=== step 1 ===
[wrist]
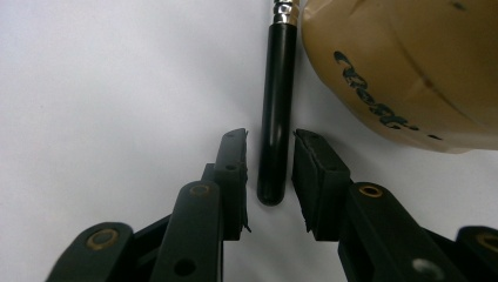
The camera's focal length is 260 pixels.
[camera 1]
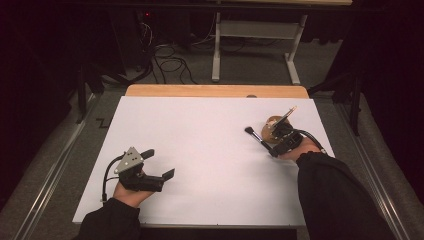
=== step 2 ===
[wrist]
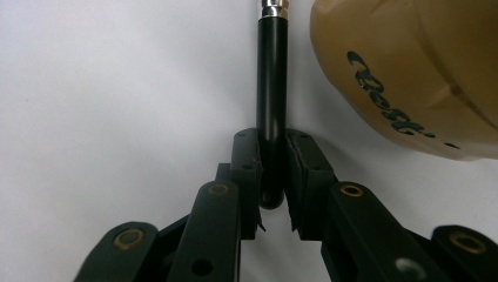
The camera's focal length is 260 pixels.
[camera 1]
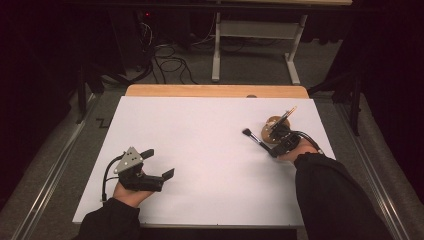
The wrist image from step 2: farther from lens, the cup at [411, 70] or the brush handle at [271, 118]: brush handle
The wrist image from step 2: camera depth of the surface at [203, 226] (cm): 5.6
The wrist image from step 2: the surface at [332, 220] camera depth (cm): 6.9
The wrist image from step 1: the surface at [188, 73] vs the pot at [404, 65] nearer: pot at [404, 65]
